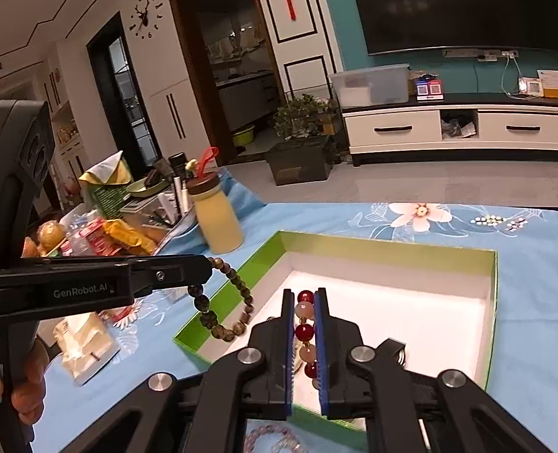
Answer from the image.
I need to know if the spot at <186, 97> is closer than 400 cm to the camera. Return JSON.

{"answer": true}

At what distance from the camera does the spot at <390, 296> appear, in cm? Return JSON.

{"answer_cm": 32.6}

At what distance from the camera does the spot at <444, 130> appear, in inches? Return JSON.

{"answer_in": 59.3}

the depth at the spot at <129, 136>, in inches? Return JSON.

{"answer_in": 141.3}

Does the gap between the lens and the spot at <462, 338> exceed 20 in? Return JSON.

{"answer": false}

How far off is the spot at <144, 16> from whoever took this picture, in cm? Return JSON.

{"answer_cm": 222.3}

